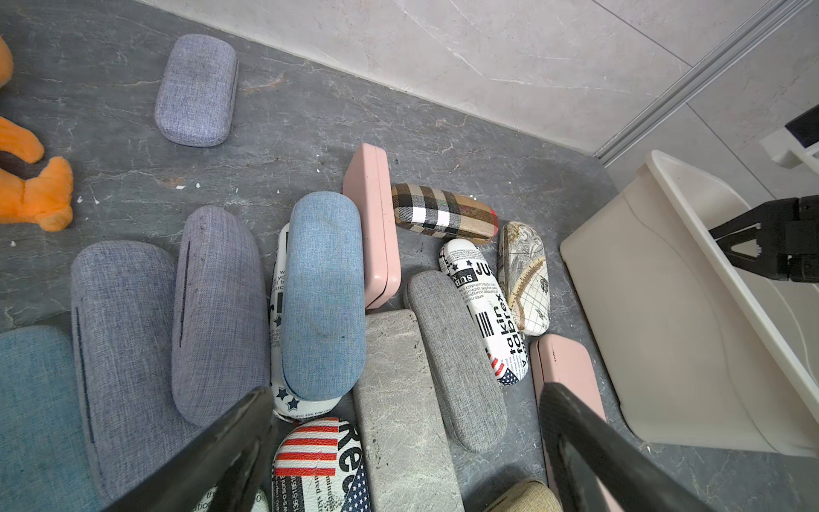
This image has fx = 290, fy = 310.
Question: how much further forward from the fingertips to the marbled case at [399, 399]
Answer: 9.2 cm

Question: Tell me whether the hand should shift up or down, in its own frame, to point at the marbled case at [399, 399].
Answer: down

